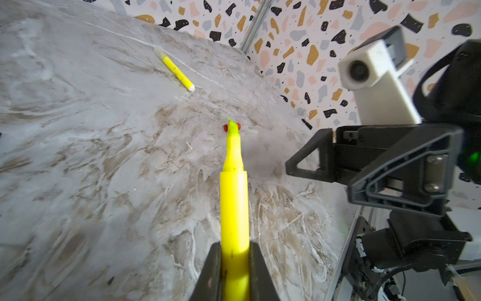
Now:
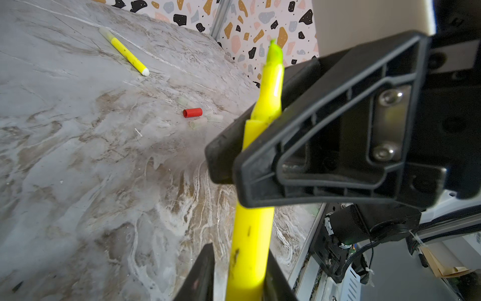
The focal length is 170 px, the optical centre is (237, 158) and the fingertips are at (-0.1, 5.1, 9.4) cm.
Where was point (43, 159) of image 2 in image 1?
[120, 168]
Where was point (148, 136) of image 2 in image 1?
[197, 149]
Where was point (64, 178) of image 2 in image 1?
[136, 186]
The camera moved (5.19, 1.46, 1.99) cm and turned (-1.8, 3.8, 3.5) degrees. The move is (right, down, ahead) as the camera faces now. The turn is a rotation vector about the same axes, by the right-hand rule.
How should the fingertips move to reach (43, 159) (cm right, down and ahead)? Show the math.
Match in image 1: (120, 168)
Lens distortion: small
Without the rotation = (120, 168) rotated by (1.8, -3.8, -3.5) degrees = (104, 171)
Parallax in x = 104 - 43 = 61 px
Pixels from centre = 104 - 237 = -133 px
Depth = (focal length * move right - pixels from centre * move ahead) / parallax = (170 * 5.19 - (-133) * 1.99) / 61 = (882.3 - (-264.67)) / 61 = 1146.97 / 61 = 18.8 cm
Right of the camera ~ -21.7 cm
Down from the camera ~ 0.0 cm
Offset = (right, down, depth) - fingertips = (-21.7, 0.0, 18.8) - (-0.1, 5.1, 9.4) = (-21.6, -5.1, 9.4) cm
Between the fingers? no
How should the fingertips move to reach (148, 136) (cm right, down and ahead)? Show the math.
Match in image 1: (197, 149)
Lens distortion: small
Without the rotation = (197, 149) rotated by (1.8, -3.8, -3.5) degrees = (184, 146)
Parallax in x = 184 - 148 = 36 px
Pixels from centre = 184 - 237 = -53 px
Depth = (focal length * move right - pixels from centre * move ahead) / parallax = (170 * 5.19 - (-53) * 1.99) / 36 = (882.3 - (-105.47)) / 36 = 987.77 / 36 = 27.4 cm
Right of the camera ~ -14.5 cm
Down from the camera ~ -3.2 cm
Offset = (right, down, depth) - fingertips = (-14.5, -3.2, 27.4) - (-0.1, 5.1, 9.4) = (-14.4, -8.3, 18.0) cm
Between the fingers? no
